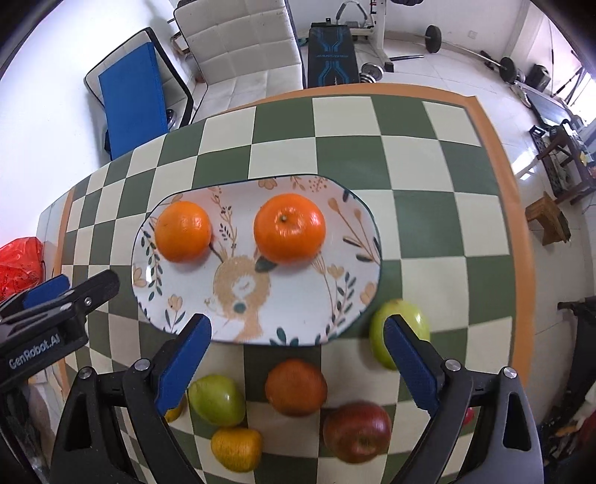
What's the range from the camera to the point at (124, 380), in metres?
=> It's 0.056m away.
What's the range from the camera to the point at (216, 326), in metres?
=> It's 0.206m away.
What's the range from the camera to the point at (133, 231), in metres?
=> It's 0.281m away.
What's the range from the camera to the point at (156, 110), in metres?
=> It's 0.609m away.
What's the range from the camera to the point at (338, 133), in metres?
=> It's 0.248m away.
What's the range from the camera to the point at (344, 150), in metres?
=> It's 0.241m away.
